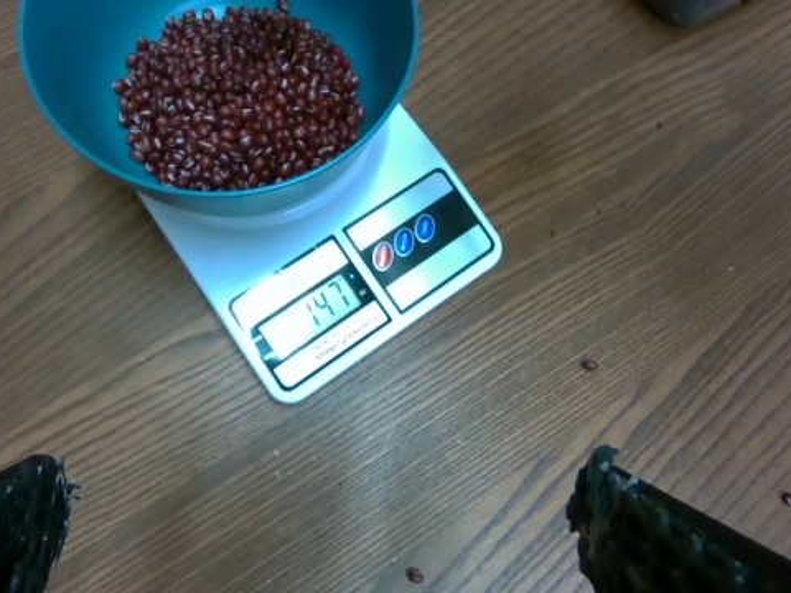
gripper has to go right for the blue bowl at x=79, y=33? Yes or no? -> No.
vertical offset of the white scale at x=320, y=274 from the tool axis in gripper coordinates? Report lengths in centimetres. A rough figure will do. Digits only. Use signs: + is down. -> 4
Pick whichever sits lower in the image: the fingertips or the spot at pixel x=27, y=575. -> The spot at pixel x=27, y=575.
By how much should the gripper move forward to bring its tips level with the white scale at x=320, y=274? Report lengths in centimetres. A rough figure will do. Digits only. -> 19
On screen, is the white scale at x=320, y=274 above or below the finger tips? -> Above.
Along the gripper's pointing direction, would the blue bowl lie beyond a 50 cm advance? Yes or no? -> No.
